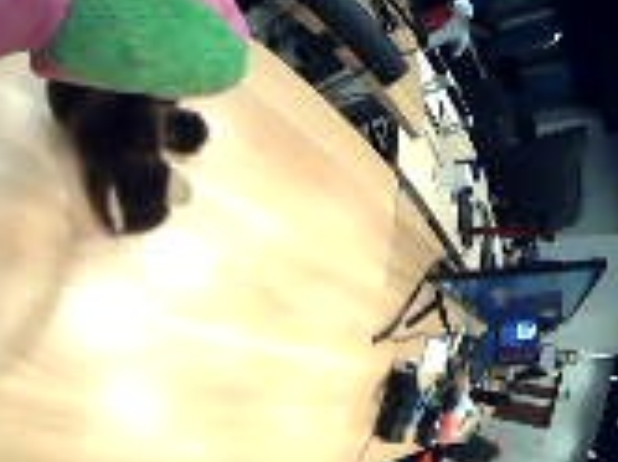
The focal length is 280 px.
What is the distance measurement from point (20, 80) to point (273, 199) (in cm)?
34.9

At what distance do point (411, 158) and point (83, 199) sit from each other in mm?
838

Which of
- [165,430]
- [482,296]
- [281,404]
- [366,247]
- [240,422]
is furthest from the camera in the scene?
[482,296]

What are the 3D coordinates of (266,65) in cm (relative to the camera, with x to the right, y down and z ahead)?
(-5.5, -26.5, 40.5)

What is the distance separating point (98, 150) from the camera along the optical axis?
17.6 centimetres

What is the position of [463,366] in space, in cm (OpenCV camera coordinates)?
(71.0, 56.7, 110.3)

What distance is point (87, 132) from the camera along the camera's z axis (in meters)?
0.170

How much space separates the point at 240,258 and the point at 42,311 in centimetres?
23.5

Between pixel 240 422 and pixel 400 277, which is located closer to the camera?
pixel 240 422

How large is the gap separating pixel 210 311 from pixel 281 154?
245mm

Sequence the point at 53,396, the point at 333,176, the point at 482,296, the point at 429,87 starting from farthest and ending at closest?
the point at 429,87 → the point at 482,296 → the point at 333,176 → the point at 53,396

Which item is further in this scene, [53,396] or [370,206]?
[370,206]

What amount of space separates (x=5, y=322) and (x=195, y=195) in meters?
0.248

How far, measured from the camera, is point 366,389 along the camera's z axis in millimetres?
622

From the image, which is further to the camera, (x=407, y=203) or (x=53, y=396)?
(x=407, y=203)

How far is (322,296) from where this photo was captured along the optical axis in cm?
45.4

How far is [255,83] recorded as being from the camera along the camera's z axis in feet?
1.259

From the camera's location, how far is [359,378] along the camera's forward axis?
52.9 centimetres

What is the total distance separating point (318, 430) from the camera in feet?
1.454

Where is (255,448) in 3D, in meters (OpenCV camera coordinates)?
(-0.061, 0.326, 0.343)

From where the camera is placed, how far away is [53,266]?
18.8 cm

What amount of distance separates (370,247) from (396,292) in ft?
0.763

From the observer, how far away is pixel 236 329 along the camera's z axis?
0.334m
